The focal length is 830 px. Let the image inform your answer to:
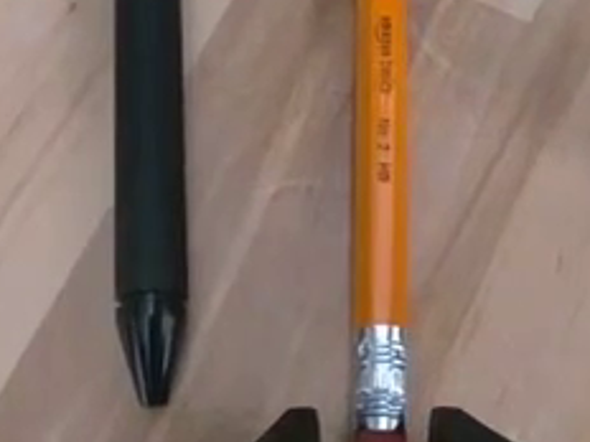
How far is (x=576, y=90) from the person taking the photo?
0.434ft

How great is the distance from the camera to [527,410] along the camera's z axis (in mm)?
114

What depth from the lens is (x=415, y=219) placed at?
0.404 feet

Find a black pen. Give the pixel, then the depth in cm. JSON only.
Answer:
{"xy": [141, 95], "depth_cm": 11.9}

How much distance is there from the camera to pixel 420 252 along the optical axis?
0.121 m

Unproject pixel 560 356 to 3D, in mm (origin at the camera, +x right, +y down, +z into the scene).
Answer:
(38, 20, 117)

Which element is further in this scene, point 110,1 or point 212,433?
point 110,1

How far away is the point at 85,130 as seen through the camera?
0.411 feet

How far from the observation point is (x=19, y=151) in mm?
123

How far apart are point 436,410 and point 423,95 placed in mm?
50

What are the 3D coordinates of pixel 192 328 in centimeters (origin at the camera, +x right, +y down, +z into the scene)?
(-1.4, 1.5, 11.5)

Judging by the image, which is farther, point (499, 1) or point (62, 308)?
point (499, 1)

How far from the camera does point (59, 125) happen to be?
0.410 feet

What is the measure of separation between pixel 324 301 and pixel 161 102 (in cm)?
3.6

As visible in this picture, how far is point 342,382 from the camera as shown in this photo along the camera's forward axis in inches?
4.49

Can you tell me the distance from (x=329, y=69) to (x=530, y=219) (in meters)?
0.038

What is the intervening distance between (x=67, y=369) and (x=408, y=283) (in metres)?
0.049
